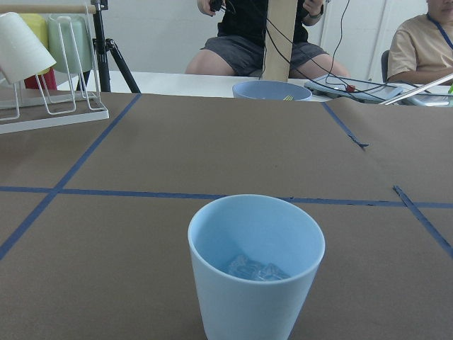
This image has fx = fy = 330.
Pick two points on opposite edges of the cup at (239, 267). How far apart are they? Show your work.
Real span ≈ 6.4 cm
Edge pixels: (192, 267), (317, 267)
Span in pixels = 317 - 192 = 125 px
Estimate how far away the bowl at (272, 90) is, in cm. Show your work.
Real span ≈ 19.4 cm
Edge pixels: (233, 88), (311, 92)
Span in pixels = √((311 - 233)² + (92 - 88)²) = 78 px
Distance = focal length · real span / span in pixels = 330 · 19.4 / 78 = 82.1 cm
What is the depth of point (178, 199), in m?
0.364
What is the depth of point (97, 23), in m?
0.797
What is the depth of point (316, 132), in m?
0.561
